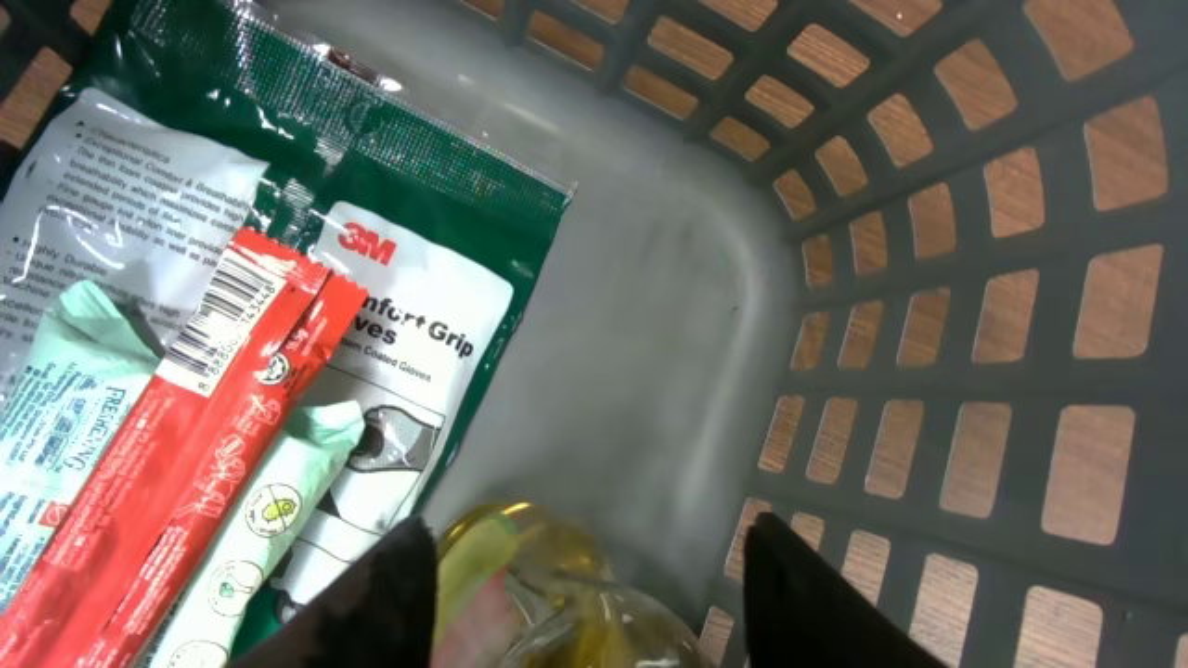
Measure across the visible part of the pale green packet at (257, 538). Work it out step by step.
True size ~ 1.6 cm
Endpoints: (225, 519), (282, 554)
Size in the image = sqrt((282 - 225)**2 + (554 - 519)**2) = 67 px
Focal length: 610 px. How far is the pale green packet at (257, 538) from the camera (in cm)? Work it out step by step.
Distance from the camera = focal length * true size / size in the image = 610 * 1.6 / 67 = 14.6 cm
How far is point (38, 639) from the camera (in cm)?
12.5
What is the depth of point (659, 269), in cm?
21.9
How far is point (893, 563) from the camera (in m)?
0.143
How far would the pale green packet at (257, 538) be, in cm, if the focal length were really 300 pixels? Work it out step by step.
Distance from the camera = focal length * true size / size in the image = 300 * 1.6 / 67 = 7.2 cm
